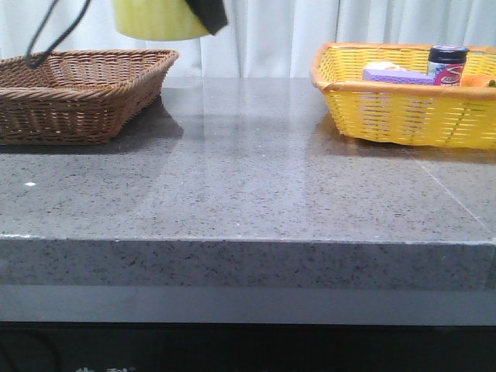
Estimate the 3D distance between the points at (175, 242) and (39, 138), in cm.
24.6
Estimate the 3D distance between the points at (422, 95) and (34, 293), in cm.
36.0
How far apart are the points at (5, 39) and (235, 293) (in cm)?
83.4
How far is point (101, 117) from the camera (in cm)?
38.9
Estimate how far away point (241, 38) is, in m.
0.84
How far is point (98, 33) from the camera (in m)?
0.82
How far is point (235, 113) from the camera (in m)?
0.89
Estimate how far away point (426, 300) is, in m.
0.29
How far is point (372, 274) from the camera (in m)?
0.26
